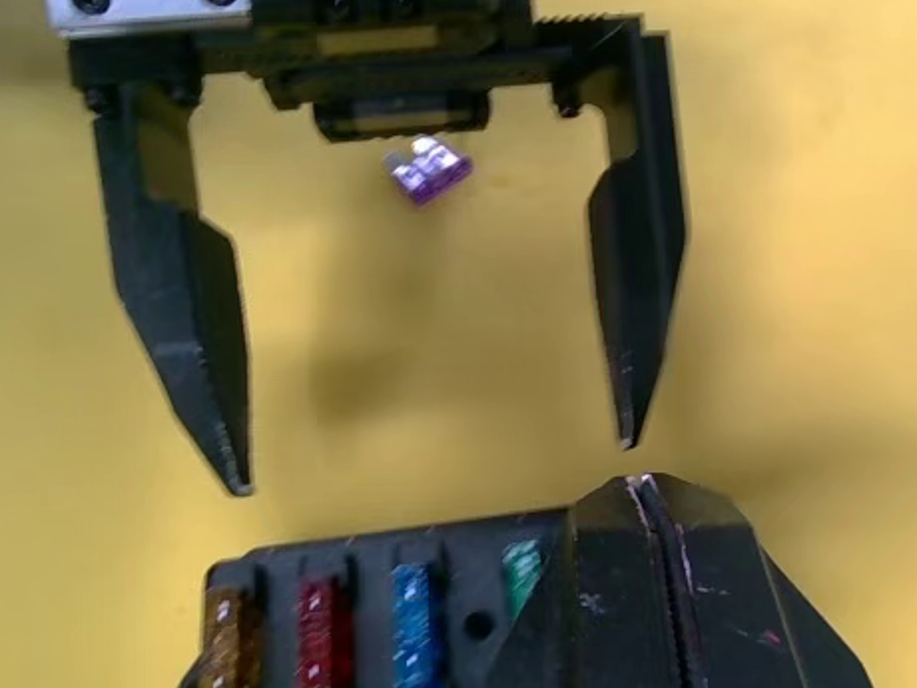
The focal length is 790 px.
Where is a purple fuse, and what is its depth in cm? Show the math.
Location: (423, 170)
Endpoints: (397, 186), (454, 149)
Size in the image = sqrt((454 - 397)^2 + (186 - 149)^2) = 68 px
Actual size: about 1.7 cm
Distance from the camera = focal length * actual size / size in the image = 790 * 1.7 / 68 = 19.8 cm
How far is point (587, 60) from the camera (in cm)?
15.0
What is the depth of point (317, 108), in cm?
15.6
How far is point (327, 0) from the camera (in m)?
0.123
